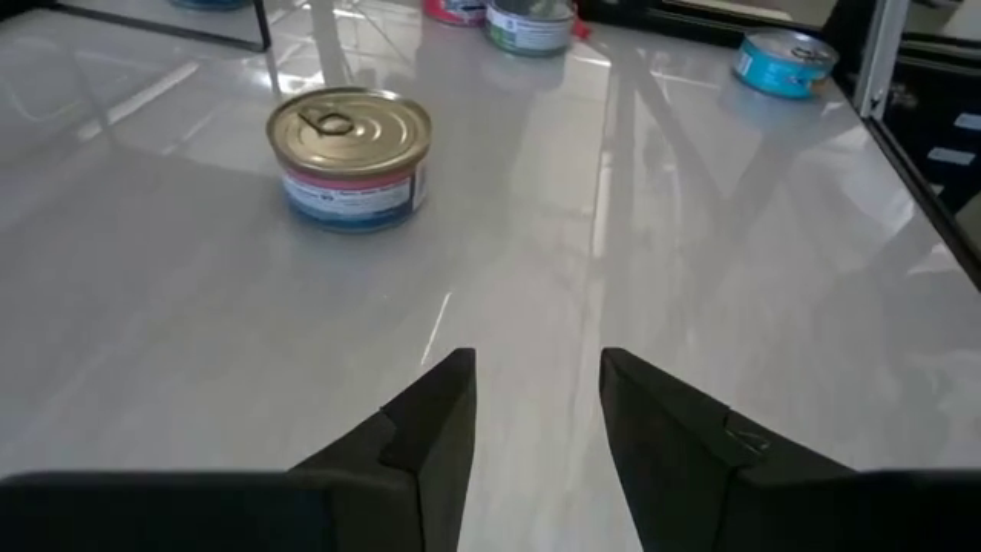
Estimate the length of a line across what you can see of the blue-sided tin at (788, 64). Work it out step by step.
Real size ≈ 8.3 cm
Opposite edges: (740, 47), (827, 78)
Size in the image = √((827 − 740)² + (78 − 47)²) = 92 px
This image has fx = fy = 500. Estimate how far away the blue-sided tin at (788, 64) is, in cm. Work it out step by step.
Depth = focal length × real size ÷ size in the image = 500 × 8.3 ÷ 92 = 45.1 cm
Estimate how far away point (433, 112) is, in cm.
37.8
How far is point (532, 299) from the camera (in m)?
0.258
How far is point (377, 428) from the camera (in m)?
0.069
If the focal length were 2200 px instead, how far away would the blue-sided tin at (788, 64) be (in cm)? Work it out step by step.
Depth = focal length × real size ÷ size in the image = 2200 × 8.3 ÷ 92 = 198.5 cm
